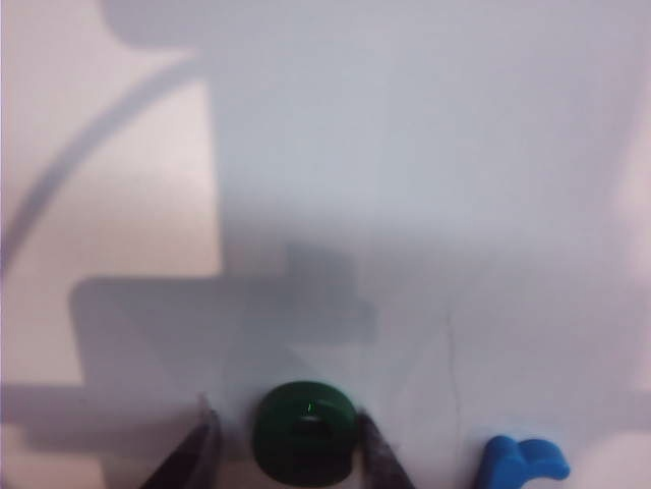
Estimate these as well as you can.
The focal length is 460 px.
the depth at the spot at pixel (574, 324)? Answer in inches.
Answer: 3.7
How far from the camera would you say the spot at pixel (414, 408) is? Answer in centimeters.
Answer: 10.1
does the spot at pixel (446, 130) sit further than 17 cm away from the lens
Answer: No
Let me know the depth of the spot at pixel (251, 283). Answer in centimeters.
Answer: 9.1
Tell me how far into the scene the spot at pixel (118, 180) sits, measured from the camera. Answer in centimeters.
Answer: 8.4
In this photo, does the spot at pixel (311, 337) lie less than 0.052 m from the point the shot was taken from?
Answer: No
